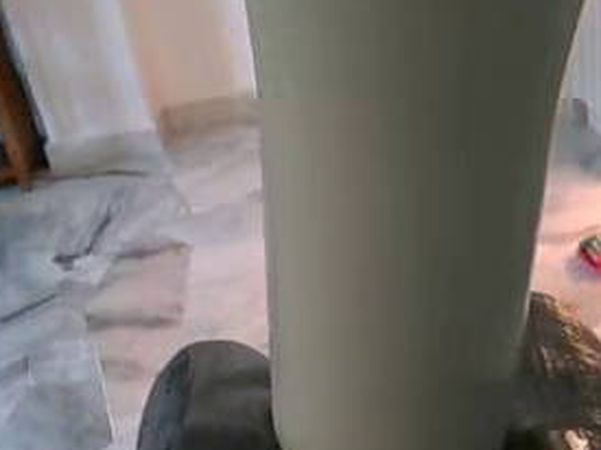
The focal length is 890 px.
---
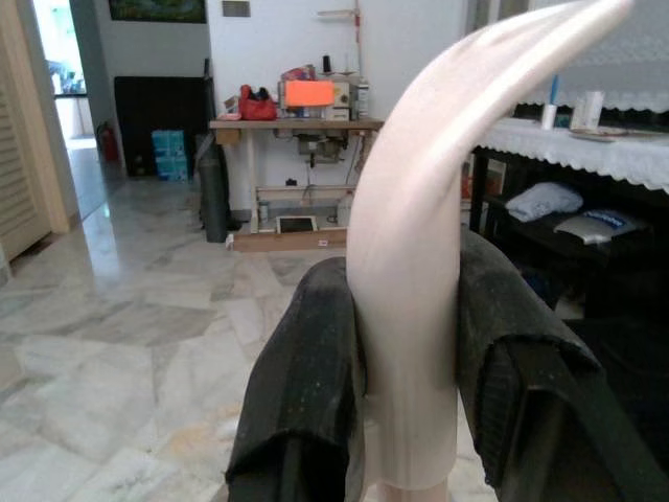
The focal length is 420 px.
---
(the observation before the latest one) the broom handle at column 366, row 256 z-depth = 6.3 centimetres
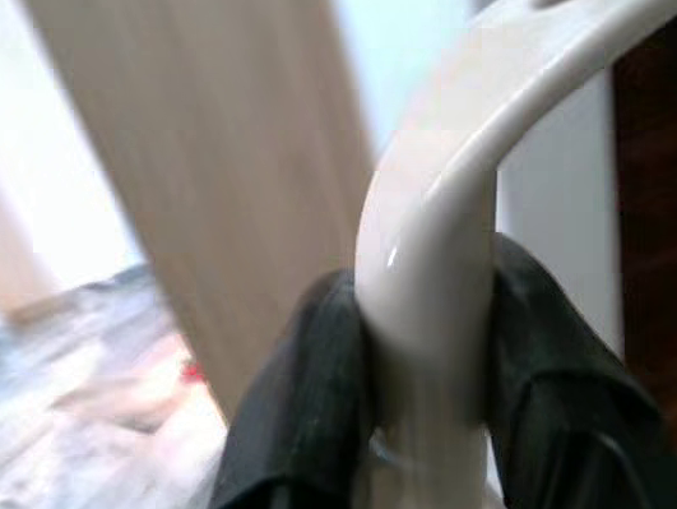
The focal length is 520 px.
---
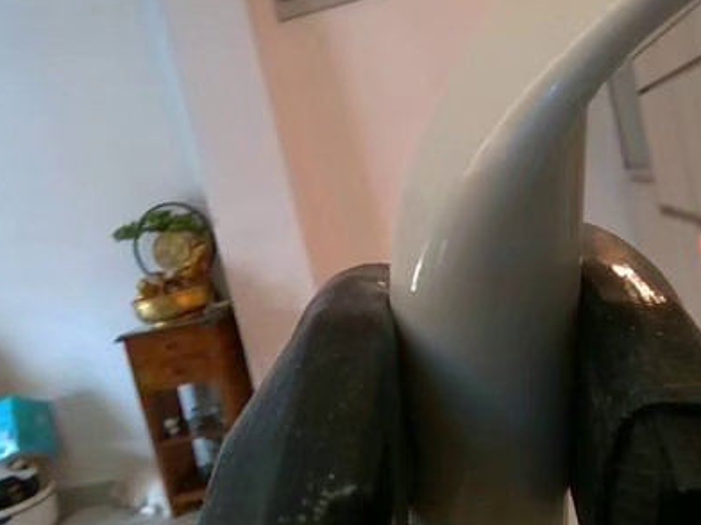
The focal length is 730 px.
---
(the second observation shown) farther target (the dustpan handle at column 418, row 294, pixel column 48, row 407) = Pixel column 48, row 407
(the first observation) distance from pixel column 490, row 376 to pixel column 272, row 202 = 2.2 centimetres
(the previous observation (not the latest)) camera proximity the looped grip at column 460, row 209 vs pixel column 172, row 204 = The looped grip at column 460, row 209
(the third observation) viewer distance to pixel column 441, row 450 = 8.3 centimetres
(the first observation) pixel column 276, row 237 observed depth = 6.8 centimetres
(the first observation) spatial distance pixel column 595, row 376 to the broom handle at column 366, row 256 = 3.3 centimetres
